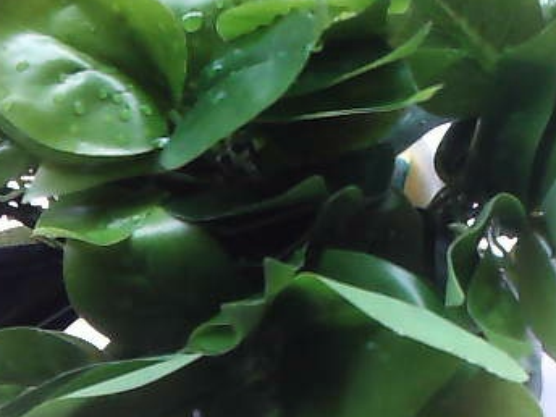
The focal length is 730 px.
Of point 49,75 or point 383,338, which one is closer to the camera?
point 383,338

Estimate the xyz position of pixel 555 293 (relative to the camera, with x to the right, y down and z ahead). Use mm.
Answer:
(70, 22, 182)

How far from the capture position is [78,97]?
184 millimetres

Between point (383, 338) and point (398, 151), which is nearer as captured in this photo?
point (383, 338)

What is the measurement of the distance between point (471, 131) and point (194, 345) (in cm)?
9.8

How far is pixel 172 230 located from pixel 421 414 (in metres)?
0.079

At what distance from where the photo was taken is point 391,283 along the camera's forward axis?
15.9 centimetres

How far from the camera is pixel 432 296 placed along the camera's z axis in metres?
0.161

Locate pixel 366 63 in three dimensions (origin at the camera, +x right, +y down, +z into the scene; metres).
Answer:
(0.021, -0.034, 0.173)

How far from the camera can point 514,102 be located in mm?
185

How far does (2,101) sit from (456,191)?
11.9 centimetres

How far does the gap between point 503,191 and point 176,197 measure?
0.284 ft

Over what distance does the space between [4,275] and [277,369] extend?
117mm

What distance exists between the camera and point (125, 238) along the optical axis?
0.193 m

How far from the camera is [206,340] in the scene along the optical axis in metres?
0.163

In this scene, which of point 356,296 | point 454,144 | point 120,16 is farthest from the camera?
point 454,144

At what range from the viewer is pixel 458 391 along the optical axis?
0.517 ft

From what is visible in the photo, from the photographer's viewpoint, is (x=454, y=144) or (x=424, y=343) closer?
(x=424, y=343)

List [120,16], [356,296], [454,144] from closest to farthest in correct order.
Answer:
[356,296] < [120,16] < [454,144]

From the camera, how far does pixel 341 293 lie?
14.9 centimetres

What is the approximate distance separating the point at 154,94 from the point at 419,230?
0.077 metres

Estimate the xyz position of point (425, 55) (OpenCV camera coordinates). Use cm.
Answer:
(3.8, -3.9, 18.4)

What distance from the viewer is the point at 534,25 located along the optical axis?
18.4 cm
